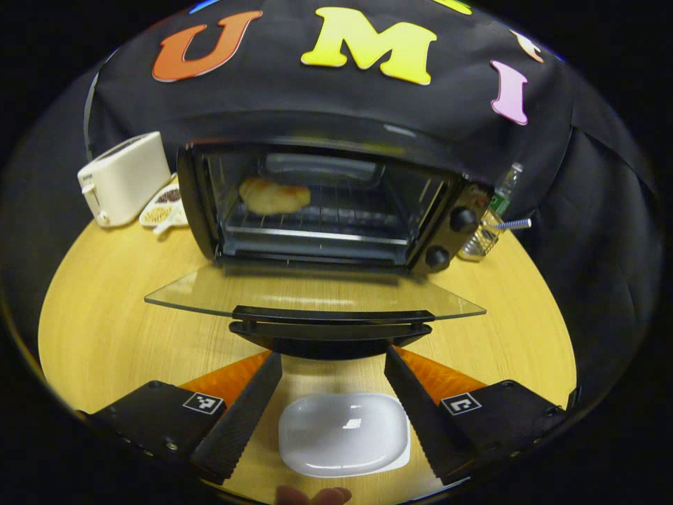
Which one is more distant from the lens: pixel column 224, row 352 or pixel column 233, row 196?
Pixel column 233, row 196

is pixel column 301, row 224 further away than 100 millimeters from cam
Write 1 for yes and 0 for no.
1

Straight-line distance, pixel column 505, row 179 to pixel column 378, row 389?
Approximately 515 millimeters

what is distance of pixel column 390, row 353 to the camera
Approximately 133 millimeters

